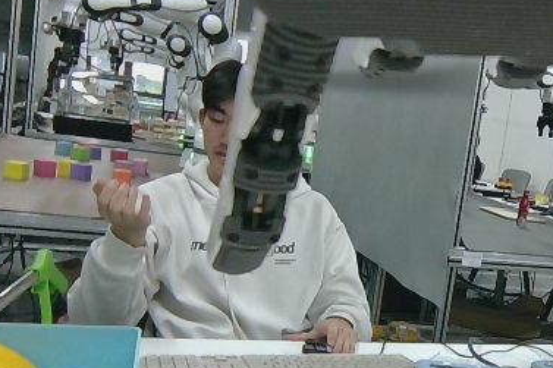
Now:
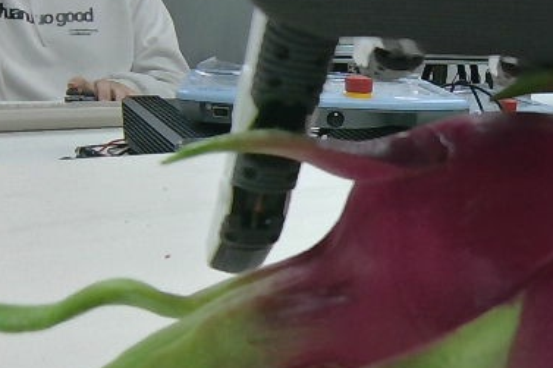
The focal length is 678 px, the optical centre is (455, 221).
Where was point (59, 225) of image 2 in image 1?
out of view
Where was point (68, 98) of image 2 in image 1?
[306, 349]
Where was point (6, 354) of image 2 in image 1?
out of view
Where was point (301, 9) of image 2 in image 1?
on the gripper
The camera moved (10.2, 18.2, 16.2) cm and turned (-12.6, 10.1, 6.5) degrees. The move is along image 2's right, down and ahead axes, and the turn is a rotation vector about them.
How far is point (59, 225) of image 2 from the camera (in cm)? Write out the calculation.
Match in image 1: out of view, so can't triangulate
Depth by eye ≈ 33.9 cm
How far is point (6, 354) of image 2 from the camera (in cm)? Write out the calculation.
Match in image 1: out of view, so can't triangulate
Depth by eye ≈ 22.8 cm
